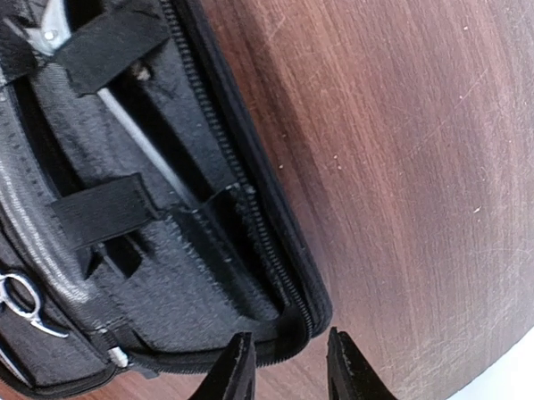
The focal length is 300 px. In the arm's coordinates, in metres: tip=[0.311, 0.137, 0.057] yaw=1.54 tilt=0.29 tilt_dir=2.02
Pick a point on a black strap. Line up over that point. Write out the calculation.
Black strap: pixel (102, 212)
Spot straight below the gripper: (268, 287)
Offset right in the image ≈ -0.059 m
Offset up in the image ≈ 0.044 m
Image right, in the arm's axes = (cos(yaw), sin(yaw)) = (cos(1.54), sin(1.54)) = (0.031, 1.000)
Image up, in the arm's axes = (-sin(yaw), cos(yaw)) = (-1.000, 0.031)
Move = offset right × image right + offset up × image up = -0.059 × (0.031, 1.000) + 0.044 × (-1.000, 0.031) = (-0.046, -0.058) m
New position = tip + move = (0.311, 0.137) + (-0.046, -0.058) = (0.265, 0.079) m
Length of the move = √((-0.046)² + (-0.058)²) = 0.074 m
Lined up already (within 0.02 m)? 0.074 ≥ 0.02, so no
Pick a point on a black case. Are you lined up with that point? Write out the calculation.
Black case: pixel (152, 296)
Spot straight below the gripper: (268, 287)
Offset right in the image ≈ -0.052 m
Offset up in the image ≈ -0.001 m
Image right, in the arm's axes = (cos(yaw), sin(yaw)) = (cos(1.54), sin(1.54)) = (0.031, 1.000)
Image up, in the arm's axes = (-sin(yaw), cos(yaw)) = (-1.000, 0.031)
Move = offset right × image right + offset up × image up = -0.052 × (0.031, 1.000) + (-0.001) × (-1.000, 0.031) = (-0.001, -0.052) m
New position = tip + move = (0.311, 0.137) + (-0.001, -0.052) = (0.310, 0.085) m
Length of the move = √((-0.001)² + (-0.052)²) = 0.052 m
Lined up (within 0.02 m)? 0.052 ≥ 0.02, so no
